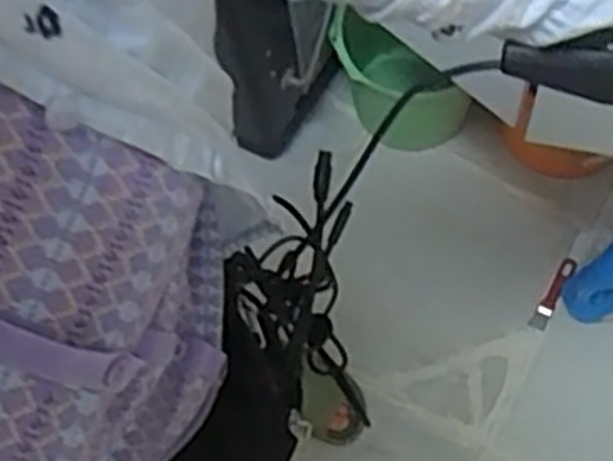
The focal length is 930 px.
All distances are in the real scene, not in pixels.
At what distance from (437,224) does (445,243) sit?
0.036m

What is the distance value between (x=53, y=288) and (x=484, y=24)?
25.6 centimetres

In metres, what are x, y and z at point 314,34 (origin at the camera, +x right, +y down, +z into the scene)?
(0.012, -0.288, 1.367)

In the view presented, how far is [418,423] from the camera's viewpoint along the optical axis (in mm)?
1453

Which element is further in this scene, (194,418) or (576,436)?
(576,436)

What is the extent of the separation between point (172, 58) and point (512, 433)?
1229mm

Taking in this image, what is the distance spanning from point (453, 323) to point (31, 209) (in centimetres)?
126.6

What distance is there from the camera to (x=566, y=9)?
442mm

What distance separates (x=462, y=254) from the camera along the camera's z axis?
1.563 m

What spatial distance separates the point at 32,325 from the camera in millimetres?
312

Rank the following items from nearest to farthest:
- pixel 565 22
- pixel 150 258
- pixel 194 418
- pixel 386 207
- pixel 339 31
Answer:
pixel 150 258 < pixel 565 22 < pixel 194 418 < pixel 339 31 < pixel 386 207

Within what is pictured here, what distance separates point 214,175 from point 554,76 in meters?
0.215

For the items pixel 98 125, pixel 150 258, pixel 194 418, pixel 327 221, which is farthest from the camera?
pixel 327 221

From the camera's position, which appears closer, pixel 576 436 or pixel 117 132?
pixel 117 132

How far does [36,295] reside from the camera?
1.033 ft

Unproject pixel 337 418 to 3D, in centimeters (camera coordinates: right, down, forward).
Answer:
(4.9, 29.0, 144.1)

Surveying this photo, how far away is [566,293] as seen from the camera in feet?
4.807

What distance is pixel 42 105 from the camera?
0.301 m

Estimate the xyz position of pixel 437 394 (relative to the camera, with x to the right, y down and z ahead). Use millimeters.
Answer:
(207, 261, 1469)

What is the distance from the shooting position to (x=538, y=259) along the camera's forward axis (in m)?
1.535

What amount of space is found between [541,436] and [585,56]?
42.11 inches

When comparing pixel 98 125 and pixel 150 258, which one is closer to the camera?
pixel 98 125

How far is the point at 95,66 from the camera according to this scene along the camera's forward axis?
302 millimetres
